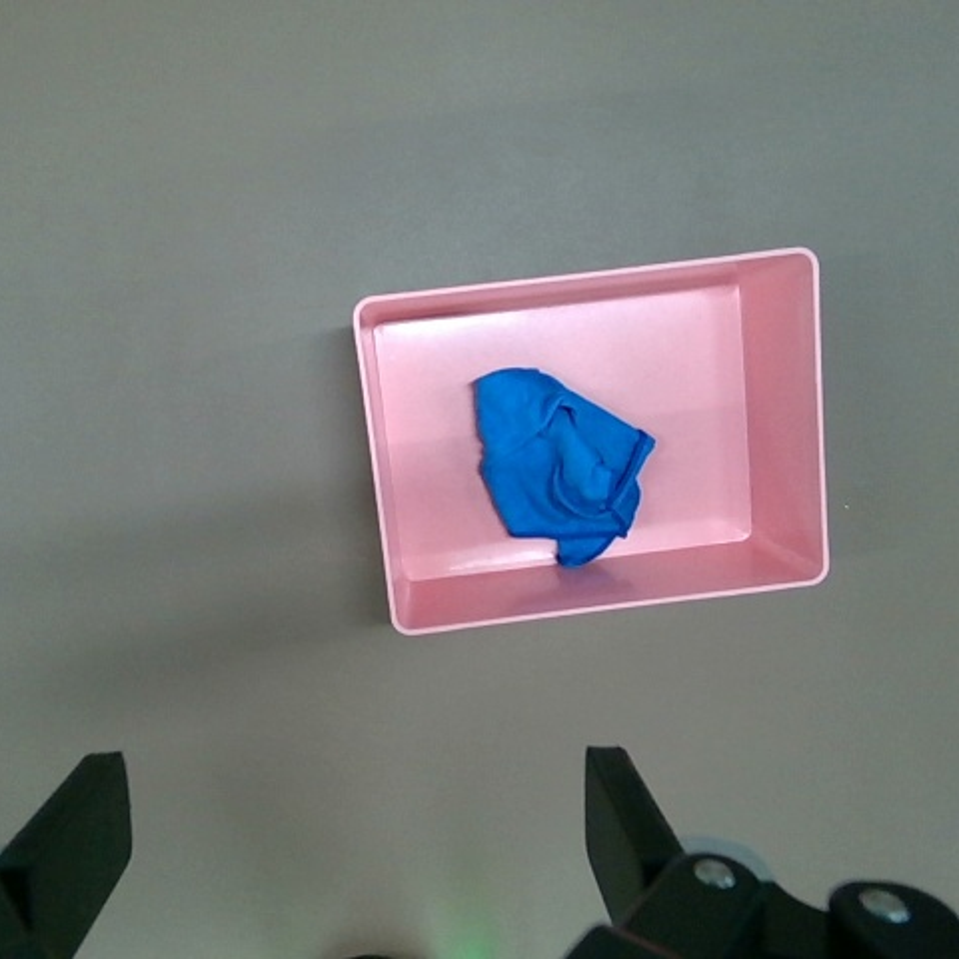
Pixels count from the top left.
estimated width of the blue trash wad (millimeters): 151
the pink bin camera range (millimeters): 629
